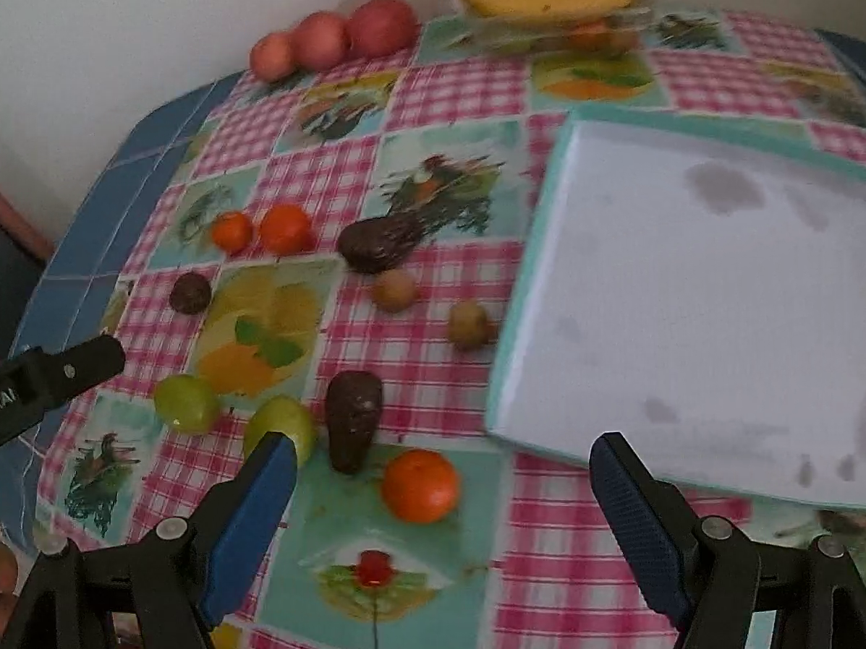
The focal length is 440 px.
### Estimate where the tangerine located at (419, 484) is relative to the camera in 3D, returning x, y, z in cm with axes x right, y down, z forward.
(-0.9, 7.3, 18.8)

